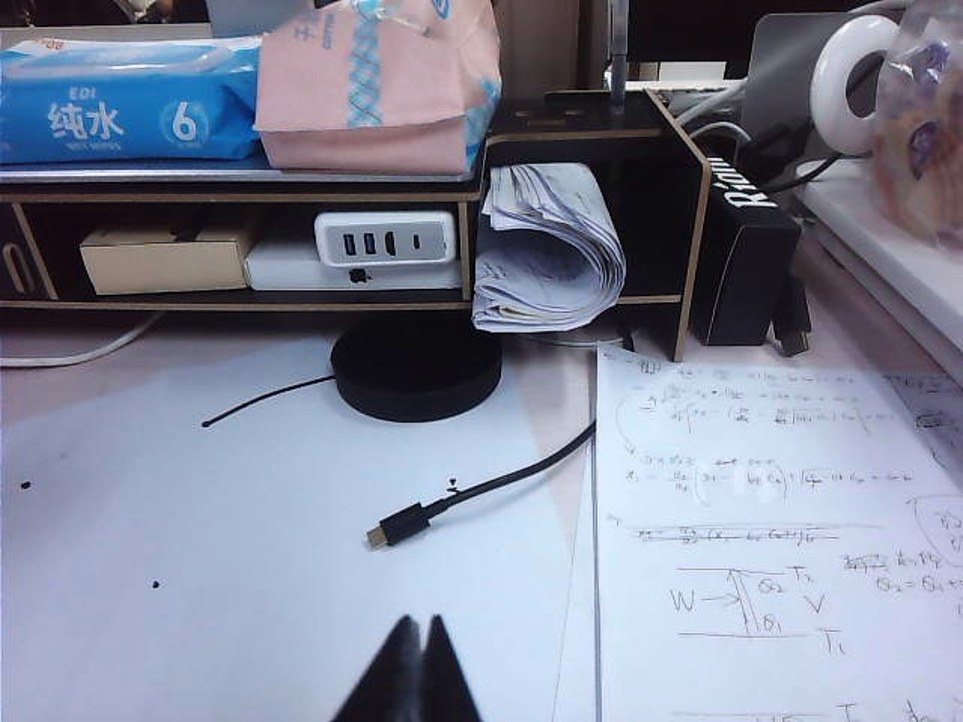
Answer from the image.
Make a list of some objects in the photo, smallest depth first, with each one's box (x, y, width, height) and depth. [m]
handwritten paper sheet: [596, 347, 367, 375], 0.293 m
black USB cable: [367, 421, 229, 128], 0.295 m
pink tissue pack: [256, 0, 245, 174], 0.342 m
blue wet wipes pack: [0, 38, 260, 126], 0.355 m
black round disc: [331, 313, 170, 110], 0.381 m
black box: [691, 158, 109, 188], 0.393 m
cardboard box: [81, 208, 179, 87], 0.396 m
clear plastic bag: [873, 0, 90, 250], 0.402 m
black desk shelf: [0, 93, 709, 266], 0.463 m
white tape roll: [810, 15, 88, 140], 0.481 m

